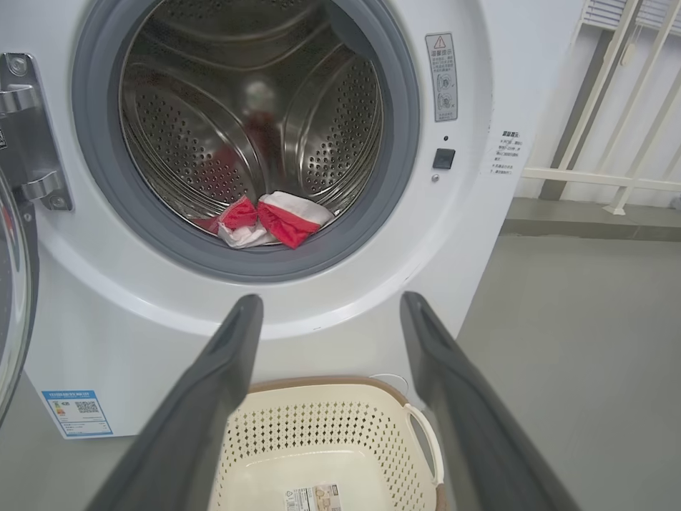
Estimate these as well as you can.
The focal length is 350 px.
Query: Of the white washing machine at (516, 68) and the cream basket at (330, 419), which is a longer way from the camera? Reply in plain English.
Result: Between the white washing machine at (516, 68) and the cream basket at (330, 419), the one lying at greater depth is the cream basket.
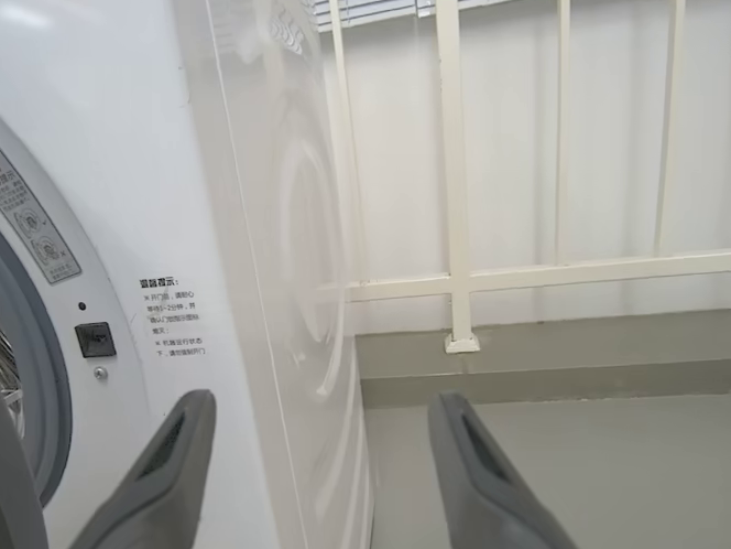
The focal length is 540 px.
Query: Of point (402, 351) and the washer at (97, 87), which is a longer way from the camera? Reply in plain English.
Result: Between point (402, 351) and the washer at (97, 87), the one lying at greater depth is point (402, 351).
